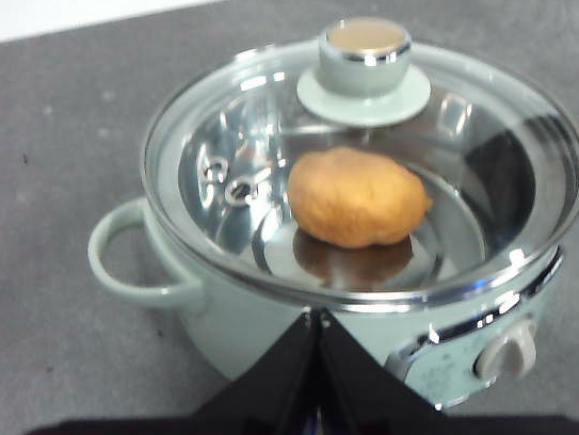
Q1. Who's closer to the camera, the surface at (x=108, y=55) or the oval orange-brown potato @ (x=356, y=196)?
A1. The oval orange-brown potato @ (x=356, y=196).

